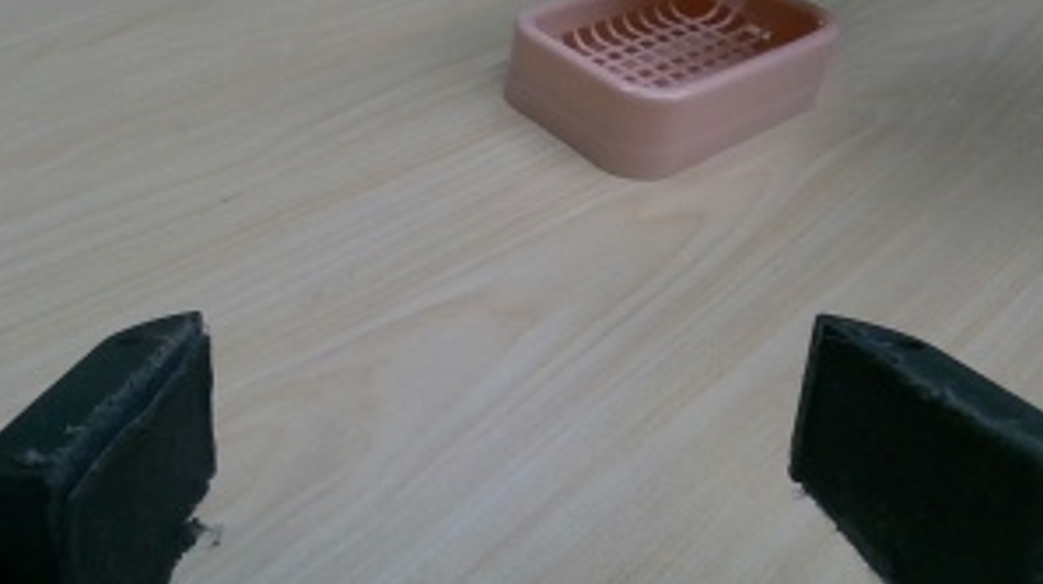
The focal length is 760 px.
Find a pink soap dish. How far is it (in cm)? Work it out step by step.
Pixel: (670, 61)
Opposite edges: (526, 113), (831, 20)
Size in pixels = √((831 − 526)² + (113 − 20)²) = 319 px
Physical size ≈ 13.1 cm
Depth = focal length × physical size ÷ size in pixels = 760 × 13.1 ÷ 319 = 31.2 cm
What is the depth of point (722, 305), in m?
0.242
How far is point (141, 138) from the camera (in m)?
0.293
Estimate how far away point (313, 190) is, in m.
0.275
